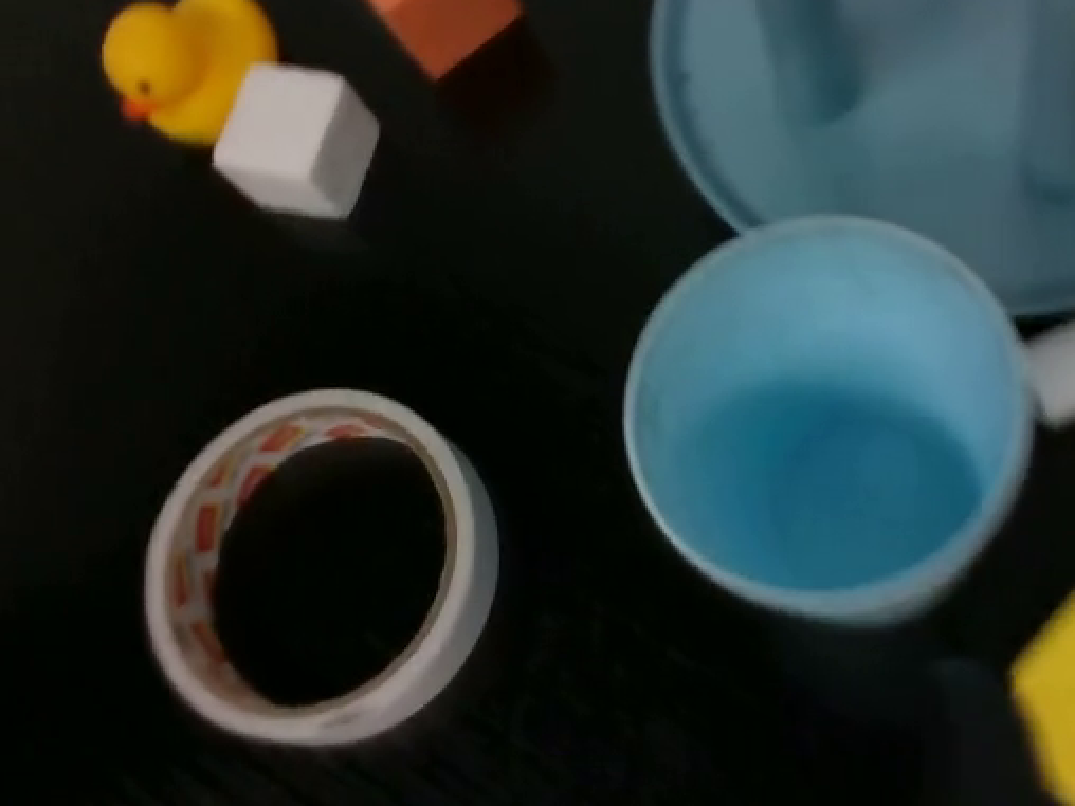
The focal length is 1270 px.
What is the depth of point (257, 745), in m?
0.337
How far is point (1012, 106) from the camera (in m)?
0.338
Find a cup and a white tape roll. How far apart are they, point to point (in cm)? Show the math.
Cup: pixel (830, 424), depth: about 30.7 cm
White tape roll: pixel (299, 424), depth: about 35.8 cm
Gap across the image: about 14.2 cm
Depth gap = 35.8 - 30.7 = 5.1 cm
Total distance = sqrt(gap across the image^2 + depth gap^2) = sqrt(14.2^2 + 5.1^2) = 15.1 cm
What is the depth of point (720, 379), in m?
0.291
